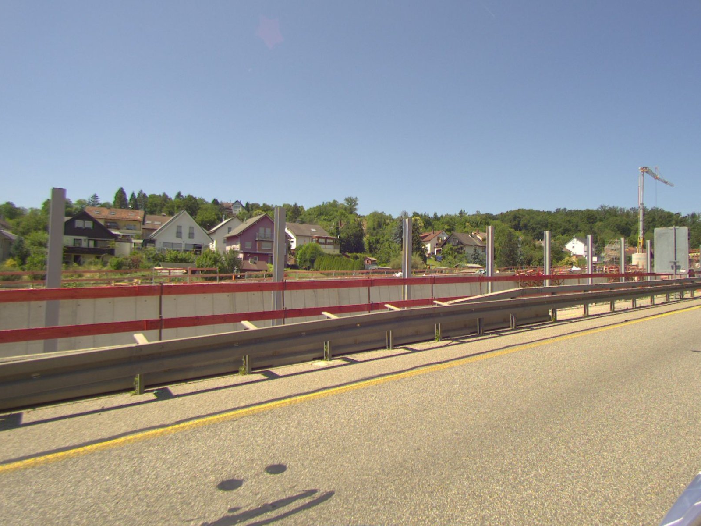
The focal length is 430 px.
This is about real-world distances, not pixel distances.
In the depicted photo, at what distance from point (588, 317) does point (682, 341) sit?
3.90 metres

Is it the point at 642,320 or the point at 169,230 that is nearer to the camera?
the point at 642,320

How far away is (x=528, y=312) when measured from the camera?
1079cm

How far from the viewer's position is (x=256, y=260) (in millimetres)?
73548

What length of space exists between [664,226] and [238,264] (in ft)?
152

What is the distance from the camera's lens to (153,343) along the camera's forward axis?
2940cm

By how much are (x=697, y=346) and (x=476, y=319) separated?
153 inches

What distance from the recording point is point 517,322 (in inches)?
395

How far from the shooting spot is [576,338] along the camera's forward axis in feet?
27.7

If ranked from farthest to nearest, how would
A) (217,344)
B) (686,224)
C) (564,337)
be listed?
(217,344)
(686,224)
(564,337)

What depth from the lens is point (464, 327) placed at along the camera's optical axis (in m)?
9.10

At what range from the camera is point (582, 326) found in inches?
394

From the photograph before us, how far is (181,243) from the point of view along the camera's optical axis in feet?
263

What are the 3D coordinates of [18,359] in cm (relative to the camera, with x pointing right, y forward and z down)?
(-1860, 2506, 518)

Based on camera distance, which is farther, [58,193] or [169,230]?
[169,230]

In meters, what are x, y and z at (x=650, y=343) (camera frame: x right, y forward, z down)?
(5.55, 7.90, 1.43)

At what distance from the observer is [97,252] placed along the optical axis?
70.9 m

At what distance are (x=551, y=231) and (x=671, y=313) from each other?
8.94 metres

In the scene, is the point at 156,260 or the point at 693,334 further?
the point at 156,260

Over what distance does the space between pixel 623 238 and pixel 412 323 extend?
2616 cm

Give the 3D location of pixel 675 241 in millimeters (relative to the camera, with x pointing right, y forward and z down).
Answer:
(14622, 19112, -943)

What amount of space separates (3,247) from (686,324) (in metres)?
84.4

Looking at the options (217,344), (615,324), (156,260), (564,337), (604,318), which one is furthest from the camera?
(156,260)
